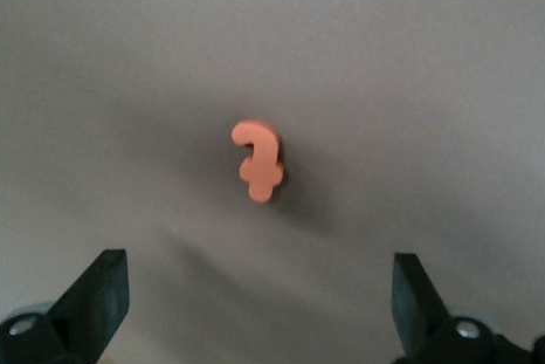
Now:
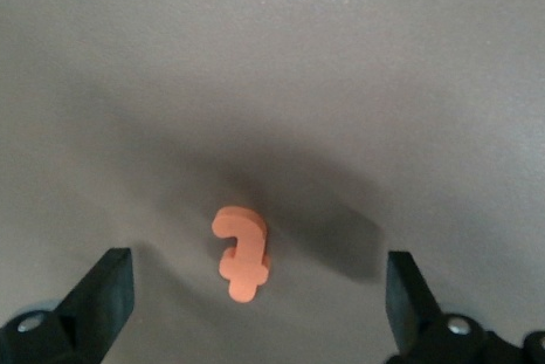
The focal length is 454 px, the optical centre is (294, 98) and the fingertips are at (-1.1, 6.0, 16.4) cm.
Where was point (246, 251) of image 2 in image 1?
[262, 155]
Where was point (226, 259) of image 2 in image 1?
[245, 164]
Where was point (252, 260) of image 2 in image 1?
[267, 163]
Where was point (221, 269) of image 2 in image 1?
[241, 174]
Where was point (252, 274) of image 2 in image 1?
[268, 175]
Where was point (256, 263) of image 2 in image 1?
[271, 166]
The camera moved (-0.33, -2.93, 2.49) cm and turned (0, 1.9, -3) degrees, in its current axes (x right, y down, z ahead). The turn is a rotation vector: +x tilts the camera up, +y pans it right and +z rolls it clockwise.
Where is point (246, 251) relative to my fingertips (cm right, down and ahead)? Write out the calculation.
Match in image 1: (262, 155)
Lens distortion: small
Corrected for the turn = (262, 155) rotated by (0, -1.9, 3) degrees = (244, 153)
Parallax in y = 153 - 251 = -98 px
Pixels from centre = 153 - 98 = 55 px
Depth = (focal length * move down - pixels from centre * move ahead) / parallax = (454 * (-2.93) - 55 * 2.49) / (-98) = (-1330.22 - 136.95) / (-98) = -1467.17 / (-98) = 15.0 cm
Right of the camera = (x - centre x) * depth / focal length = (246 - 294) * 15.0 / 454 = -1.6 cm
Down from the camera = (y - centre y) * depth / focal length = (251 - 98) * 15.0 / 454 = 5.1 cm
Offset = (right, down, depth) - fingertips = (-1.6, 5.1, 15.0) - (-1.1, 6.0, 16.4) = (-0.5, -0.9, -1.4) cm
If I closed now, would that point be between the fingertips? maybe
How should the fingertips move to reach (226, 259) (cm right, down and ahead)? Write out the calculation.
Match in image 1: (245, 164)
Lens distortion: small
Corrected for the turn = (245, 164) rotated by (0, -1.9, 3) degrees = (226, 161)
Parallax in y = 161 - 259 = -98 px
Pixels from centre = 161 - 98 = 63 px
Depth = (focal length * move down - pixels from centre * move ahead) / parallax = (454 * (-2.93) - 63 * 2.49) / (-98) = (-1330.22 - 156.87) / (-98) = -1487.09 / (-98) = 15.2 cm
Right of the camera = (x - centre x) * depth / focal length = (226 - 294) * 15.2 / 454 = -2.3 cm
Down from the camera = (y - centre y) * depth / focal length = (259 - 98) * 15.2 / 454 = 5.4 cm
Offset = (right, down, depth) - fingertips = (-2.3, 5.4, 15.2) - (-1.1, 6.0, 16.4) = (-1.2, -0.6, -1.2) cm
If I closed now, would that point be between the fingertips? yes
